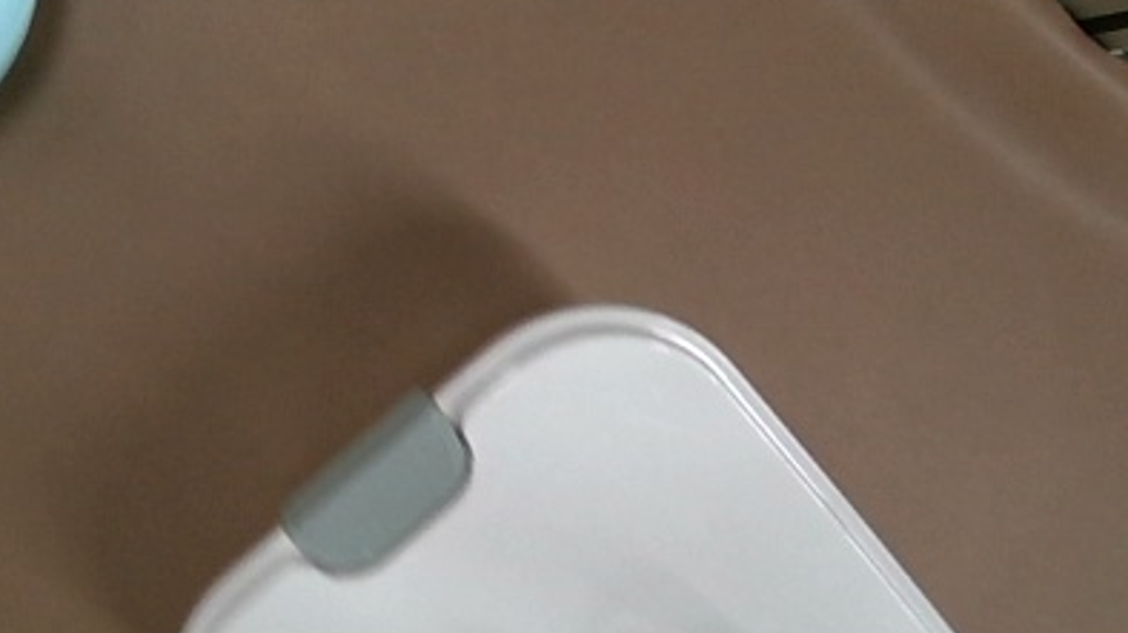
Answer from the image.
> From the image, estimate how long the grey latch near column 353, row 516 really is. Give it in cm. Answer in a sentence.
The real-world length of the grey latch near column 353, row 516 comes to approximately 6.5 cm.
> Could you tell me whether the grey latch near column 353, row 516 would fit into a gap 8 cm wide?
Yes.
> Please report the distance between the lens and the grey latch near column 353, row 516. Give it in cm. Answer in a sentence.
Along the camera's viewing axis, the grey latch near column 353, row 516 is 36.7 cm out.
